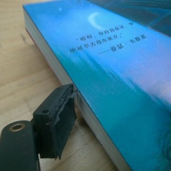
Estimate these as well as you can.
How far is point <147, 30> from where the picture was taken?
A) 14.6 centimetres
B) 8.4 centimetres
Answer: A)
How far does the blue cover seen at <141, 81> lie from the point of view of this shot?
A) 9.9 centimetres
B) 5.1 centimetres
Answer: A)
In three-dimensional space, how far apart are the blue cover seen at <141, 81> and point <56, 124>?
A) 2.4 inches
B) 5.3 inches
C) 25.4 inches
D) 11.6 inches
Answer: A)
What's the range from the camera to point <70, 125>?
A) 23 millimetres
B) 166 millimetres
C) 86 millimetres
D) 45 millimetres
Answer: C)
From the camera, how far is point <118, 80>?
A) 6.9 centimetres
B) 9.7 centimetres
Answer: B)
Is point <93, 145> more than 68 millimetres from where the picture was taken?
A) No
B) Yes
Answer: B)
